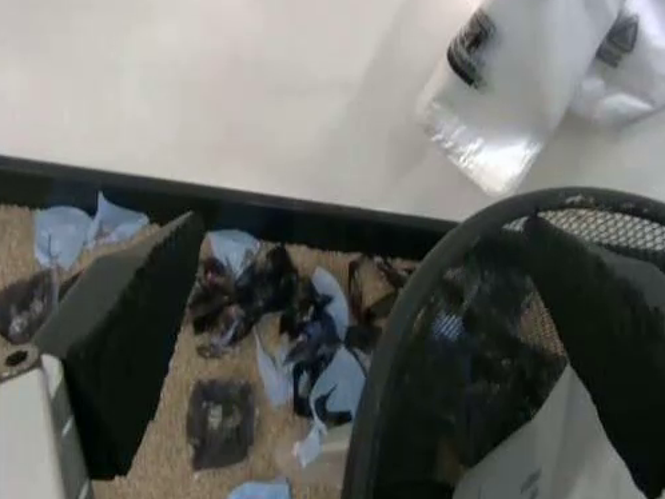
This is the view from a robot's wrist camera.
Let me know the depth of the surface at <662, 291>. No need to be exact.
0.09 m
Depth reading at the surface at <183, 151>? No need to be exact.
0.40 m
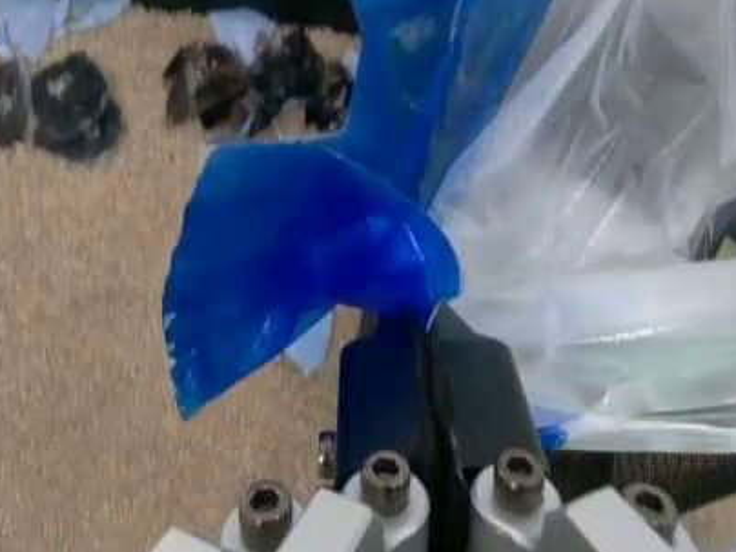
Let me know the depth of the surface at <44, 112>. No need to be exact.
0.45 m
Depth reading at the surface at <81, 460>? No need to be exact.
0.36 m
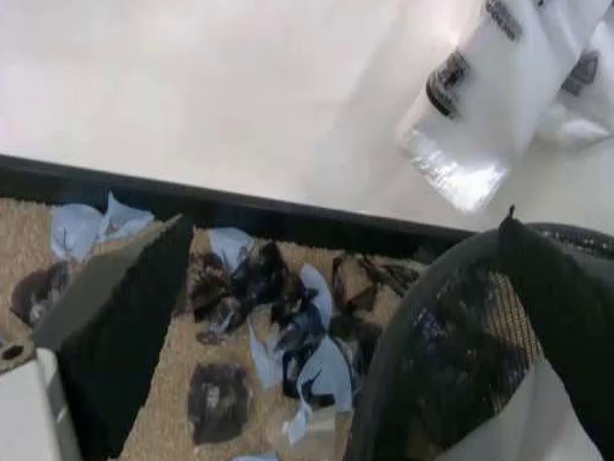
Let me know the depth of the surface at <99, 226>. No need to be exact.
0.44 m
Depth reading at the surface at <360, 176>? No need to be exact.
0.42 m
